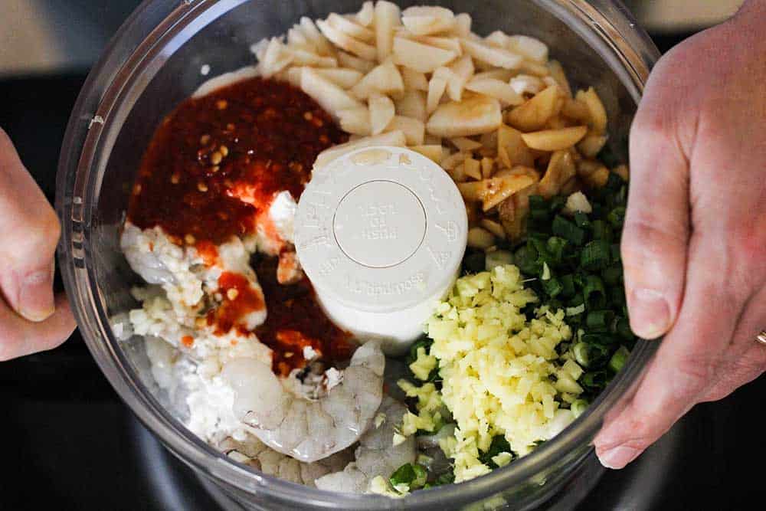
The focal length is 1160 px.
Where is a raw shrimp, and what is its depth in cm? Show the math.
Pixel: (303, 413)
Edges: (234, 411), (381, 399)
Apparent size = sqrt((381 - 234)^2 + (411 - 399)^2) = 147 px
Physical size: about 4.9 cm
Distance from the camera = focal length * physical size / apparent size = 1160 * 4.9 / 147 = 38.7 cm
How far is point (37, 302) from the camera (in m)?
0.346
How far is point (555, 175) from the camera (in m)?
0.423
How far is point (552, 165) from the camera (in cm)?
42.2
